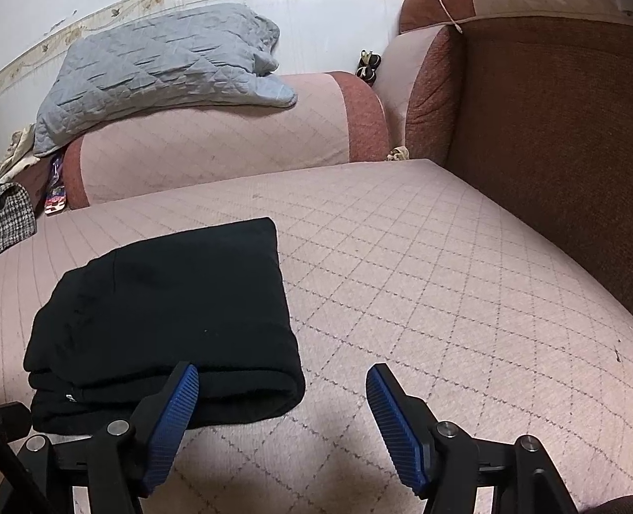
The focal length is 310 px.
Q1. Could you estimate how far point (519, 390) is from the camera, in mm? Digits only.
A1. 151

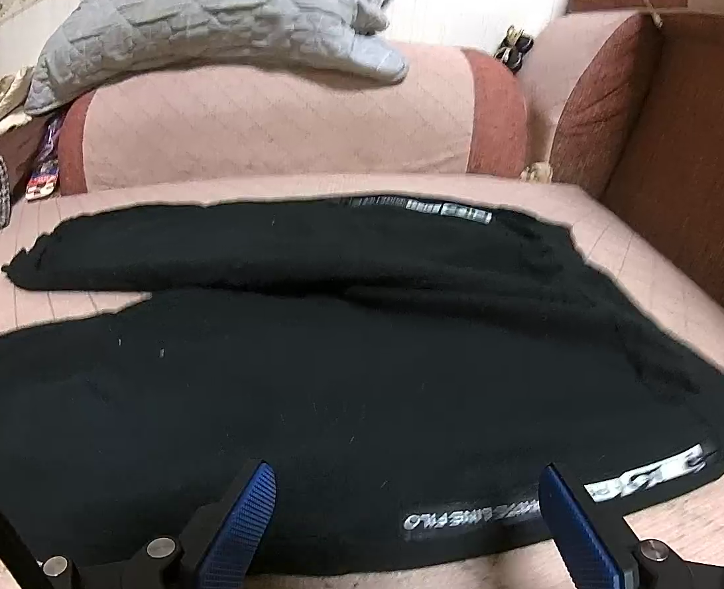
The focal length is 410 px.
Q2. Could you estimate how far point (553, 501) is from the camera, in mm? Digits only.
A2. 91

